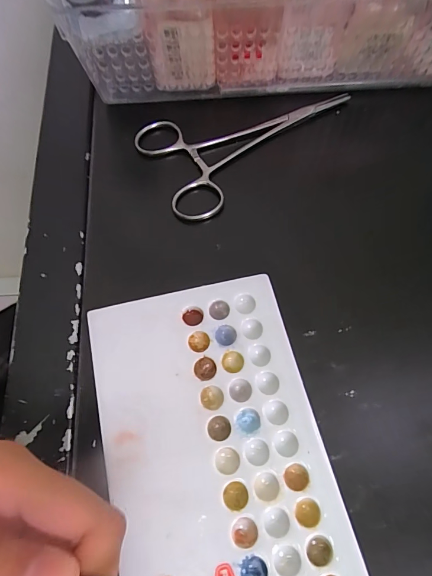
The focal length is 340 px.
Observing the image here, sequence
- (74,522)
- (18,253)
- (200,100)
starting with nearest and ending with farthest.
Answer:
(74,522) → (200,100) → (18,253)

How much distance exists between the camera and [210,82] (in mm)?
236

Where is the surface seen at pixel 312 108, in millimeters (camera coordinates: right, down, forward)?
(66, -119, 238)

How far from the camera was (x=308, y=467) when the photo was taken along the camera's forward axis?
0.14m

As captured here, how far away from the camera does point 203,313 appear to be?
172 mm

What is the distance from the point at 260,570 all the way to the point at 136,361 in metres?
0.10

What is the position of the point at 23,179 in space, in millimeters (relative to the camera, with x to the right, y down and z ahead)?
(-340, -188, 643)

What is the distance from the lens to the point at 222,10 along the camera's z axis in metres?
0.20

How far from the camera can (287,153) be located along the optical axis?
24.9cm

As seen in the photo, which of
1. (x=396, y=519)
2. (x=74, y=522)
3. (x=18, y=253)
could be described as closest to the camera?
(x=74, y=522)

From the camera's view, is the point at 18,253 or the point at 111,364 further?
the point at 18,253

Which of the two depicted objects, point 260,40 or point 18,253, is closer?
point 260,40

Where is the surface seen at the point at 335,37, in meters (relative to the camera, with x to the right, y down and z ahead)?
(0.073, -0.149, 0.215)

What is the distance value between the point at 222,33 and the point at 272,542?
258 millimetres

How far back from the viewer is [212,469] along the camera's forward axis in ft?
0.46

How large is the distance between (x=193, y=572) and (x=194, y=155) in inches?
8.58

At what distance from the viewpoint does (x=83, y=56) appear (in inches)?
8.55

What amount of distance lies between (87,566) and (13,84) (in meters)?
0.56

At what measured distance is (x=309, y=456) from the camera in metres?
0.14

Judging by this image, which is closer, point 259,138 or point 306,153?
point 259,138

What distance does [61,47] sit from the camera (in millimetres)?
212

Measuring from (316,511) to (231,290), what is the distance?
10.5 cm

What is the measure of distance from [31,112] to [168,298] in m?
0.50
